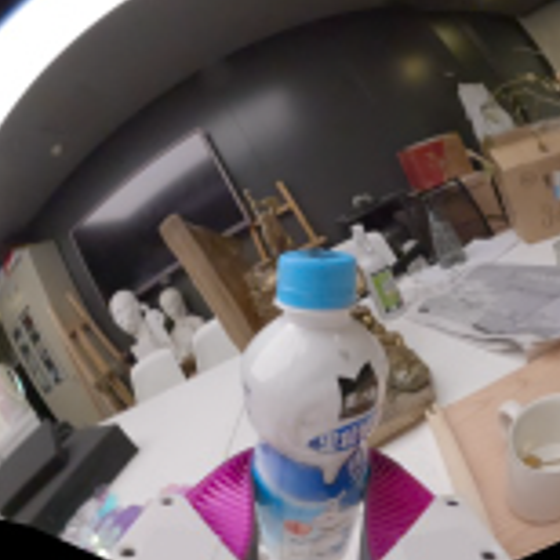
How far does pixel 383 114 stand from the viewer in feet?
7.103

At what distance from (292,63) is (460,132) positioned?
4.816 ft

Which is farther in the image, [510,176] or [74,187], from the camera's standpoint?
[74,187]

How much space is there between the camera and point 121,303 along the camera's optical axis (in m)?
2.290

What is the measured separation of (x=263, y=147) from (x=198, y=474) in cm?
228.1

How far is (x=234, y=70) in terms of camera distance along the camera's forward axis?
221.7cm

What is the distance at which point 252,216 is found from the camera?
2343 mm

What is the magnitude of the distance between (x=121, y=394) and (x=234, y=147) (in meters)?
2.299

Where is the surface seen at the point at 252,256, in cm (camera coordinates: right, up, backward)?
(-20.9, 18.4, -241.5)

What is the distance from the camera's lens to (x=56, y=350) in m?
2.421

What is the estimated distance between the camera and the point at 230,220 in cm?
234.8

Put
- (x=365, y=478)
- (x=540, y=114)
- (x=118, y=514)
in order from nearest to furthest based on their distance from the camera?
1. (x=365, y=478)
2. (x=118, y=514)
3. (x=540, y=114)

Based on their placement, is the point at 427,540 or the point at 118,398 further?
the point at 118,398

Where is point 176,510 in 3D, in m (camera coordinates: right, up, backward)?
(-0.036, -0.071, -0.078)

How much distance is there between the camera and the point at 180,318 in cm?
236.2

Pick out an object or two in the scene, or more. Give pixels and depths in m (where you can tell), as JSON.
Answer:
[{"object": "white cup", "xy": [550, 452], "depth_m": 0.175}, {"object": "long ceiling light", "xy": [52, 52]}, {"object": "white table", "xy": [412, 460], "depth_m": 0.296}, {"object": "white plastic bottle", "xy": [314, 398], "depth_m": 0.084}]

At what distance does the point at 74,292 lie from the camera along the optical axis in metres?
2.630

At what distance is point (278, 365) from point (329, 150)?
242.0 centimetres
